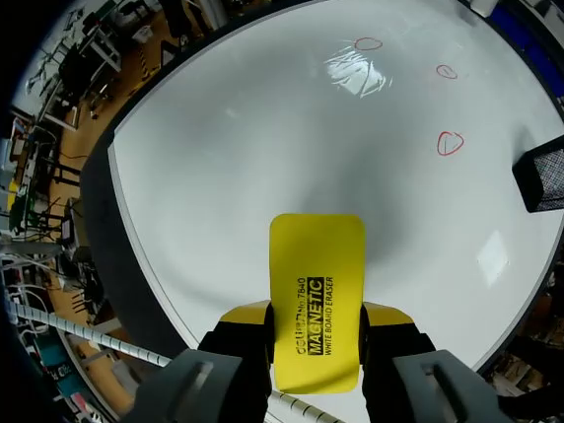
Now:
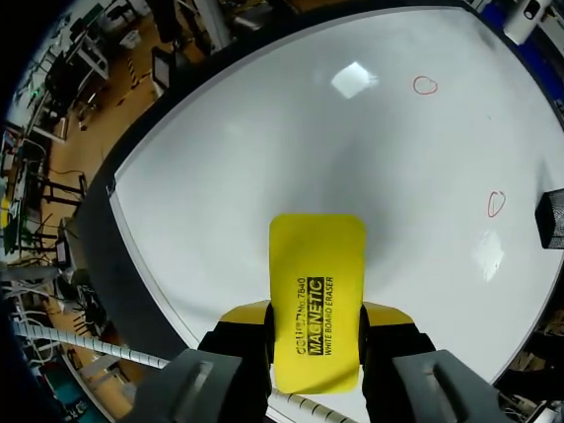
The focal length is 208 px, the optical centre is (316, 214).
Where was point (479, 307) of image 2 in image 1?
[435, 257]
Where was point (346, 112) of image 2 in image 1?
[284, 67]
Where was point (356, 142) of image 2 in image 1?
[288, 86]
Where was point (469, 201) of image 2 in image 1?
[409, 135]
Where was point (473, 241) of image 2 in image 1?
[416, 174]
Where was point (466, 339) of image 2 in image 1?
[421, 299]
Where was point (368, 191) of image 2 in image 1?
[291, 120]
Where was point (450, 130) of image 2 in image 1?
[389, 76]
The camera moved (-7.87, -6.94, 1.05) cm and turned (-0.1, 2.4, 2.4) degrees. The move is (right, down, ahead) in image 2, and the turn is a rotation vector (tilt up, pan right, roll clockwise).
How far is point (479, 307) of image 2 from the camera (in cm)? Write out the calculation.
In image 1: (435, 257)
Lens distortion: too large to triangulate
Depth by eye ≈ 16.4 cm
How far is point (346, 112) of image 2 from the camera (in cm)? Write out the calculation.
In image 1: (284, 67)
Lens distortion: too large to triangulate
Depth by eye ≈ 17.7 cm
